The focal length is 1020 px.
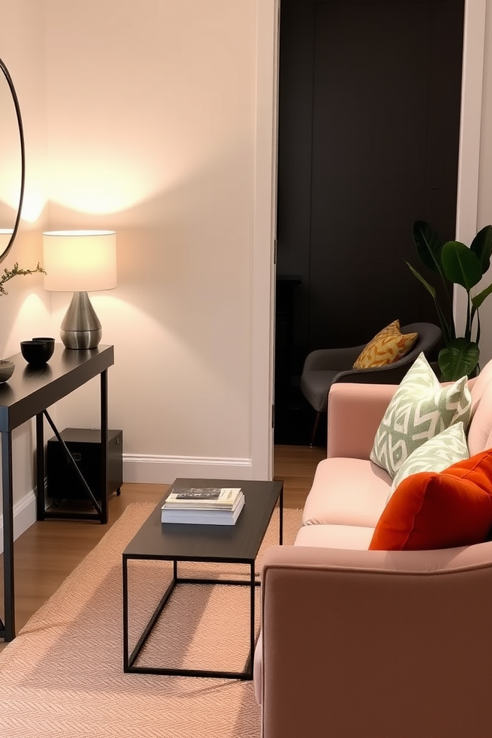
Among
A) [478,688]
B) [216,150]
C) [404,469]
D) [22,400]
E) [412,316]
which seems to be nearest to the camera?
[478,688]

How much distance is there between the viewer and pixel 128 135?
15.2 ft

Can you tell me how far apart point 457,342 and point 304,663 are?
96.2 inches

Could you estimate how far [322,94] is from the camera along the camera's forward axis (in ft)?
20.1

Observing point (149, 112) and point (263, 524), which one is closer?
point (263, 524)

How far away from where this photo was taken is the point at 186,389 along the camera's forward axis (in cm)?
480

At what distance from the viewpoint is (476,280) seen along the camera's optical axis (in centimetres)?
419

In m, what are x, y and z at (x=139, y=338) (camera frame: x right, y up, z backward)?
(-0.50, 0.14, -4.78)

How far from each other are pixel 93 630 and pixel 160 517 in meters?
0.46

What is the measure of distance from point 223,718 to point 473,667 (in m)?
0.96

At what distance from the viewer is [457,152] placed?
6.22 metres

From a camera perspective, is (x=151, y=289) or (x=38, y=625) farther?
(x=151, y=289)

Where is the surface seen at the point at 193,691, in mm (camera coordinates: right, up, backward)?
(-146, -902, -2883)

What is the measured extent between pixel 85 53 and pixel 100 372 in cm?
148

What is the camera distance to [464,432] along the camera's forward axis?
311 cm

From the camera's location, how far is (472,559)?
1963 mm

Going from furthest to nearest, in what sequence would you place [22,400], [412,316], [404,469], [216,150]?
[412,316], [216,150], [22,400], [404,469]

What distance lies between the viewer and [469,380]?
3.77m

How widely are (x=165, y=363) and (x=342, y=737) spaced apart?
9.51 ft

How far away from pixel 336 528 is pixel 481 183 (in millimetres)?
2227

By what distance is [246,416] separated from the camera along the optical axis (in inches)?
188

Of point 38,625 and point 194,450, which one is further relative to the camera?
point 194,450

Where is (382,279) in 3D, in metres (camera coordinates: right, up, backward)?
(0.84, 0.55, -6.28)
